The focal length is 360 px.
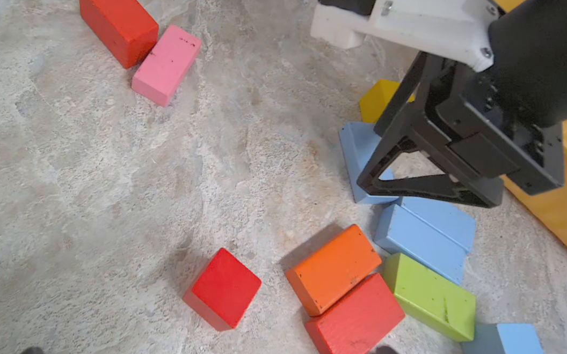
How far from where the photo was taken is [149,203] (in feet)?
0.708

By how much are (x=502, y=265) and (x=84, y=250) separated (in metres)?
0.301

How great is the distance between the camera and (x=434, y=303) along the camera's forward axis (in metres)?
0.258

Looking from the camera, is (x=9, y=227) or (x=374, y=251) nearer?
(x=9, y=227)

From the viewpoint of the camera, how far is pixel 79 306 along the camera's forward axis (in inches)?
7.12

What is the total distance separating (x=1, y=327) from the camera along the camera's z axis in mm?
162

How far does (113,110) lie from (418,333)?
244mm

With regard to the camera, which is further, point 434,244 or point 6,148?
point 434,244

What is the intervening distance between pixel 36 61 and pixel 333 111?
0.226 meters

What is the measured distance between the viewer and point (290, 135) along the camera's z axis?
27.9 centimetres

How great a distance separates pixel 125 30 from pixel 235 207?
0.440 ft

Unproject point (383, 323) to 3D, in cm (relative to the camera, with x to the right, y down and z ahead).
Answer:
(5.6, 8.1, 23.8)

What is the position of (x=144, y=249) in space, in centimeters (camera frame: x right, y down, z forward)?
(-8.3, 4.0, 20.5)

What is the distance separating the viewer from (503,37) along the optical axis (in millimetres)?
182

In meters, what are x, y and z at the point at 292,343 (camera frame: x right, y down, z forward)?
(0.003, 0.091, 0.224)

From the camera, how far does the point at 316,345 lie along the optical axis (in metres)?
0.229

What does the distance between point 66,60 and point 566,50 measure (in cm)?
27.0

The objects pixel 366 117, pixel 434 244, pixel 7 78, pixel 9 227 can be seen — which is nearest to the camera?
pixel 9 227

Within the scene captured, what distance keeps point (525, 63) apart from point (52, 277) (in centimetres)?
24.9

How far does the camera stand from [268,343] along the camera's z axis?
21.8 centimetres

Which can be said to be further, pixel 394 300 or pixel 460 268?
pixel 460 268

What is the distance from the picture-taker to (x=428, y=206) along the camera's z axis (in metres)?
0.288

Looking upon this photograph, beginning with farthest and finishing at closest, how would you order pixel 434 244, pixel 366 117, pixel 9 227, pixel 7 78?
pixel 366 117 > pixel 434 244 > pixel 7 78 > pixel 9 227
